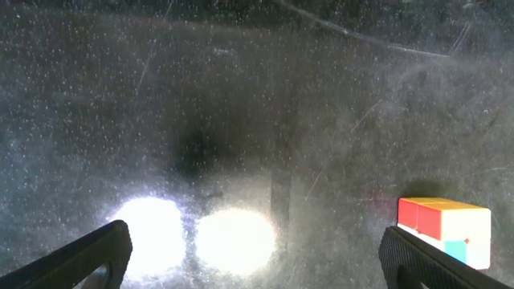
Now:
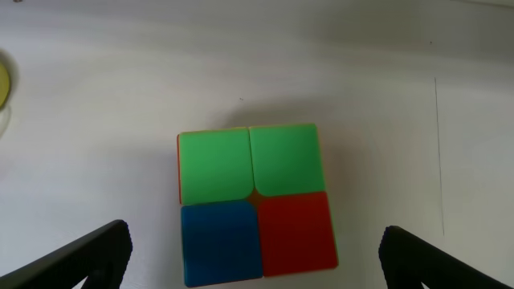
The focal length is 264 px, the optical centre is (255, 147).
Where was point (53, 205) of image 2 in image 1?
out of view
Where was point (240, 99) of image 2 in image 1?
out of view
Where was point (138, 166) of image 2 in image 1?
out of view
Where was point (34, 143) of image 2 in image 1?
out of view
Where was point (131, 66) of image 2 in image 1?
out of view
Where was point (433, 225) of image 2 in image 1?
out of view
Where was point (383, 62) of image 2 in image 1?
out of view
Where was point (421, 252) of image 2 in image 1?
on the gripper
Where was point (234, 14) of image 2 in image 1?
out of view
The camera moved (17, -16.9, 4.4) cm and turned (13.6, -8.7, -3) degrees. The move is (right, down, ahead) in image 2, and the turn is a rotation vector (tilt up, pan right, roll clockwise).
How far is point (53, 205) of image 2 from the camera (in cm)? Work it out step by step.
In image 1: out of view, so can't triangulate
Depth ≈ 13.3 cm
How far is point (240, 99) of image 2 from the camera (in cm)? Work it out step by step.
In image 1: out of view, so can't triangulate
Depth ≈ 15.3 cm
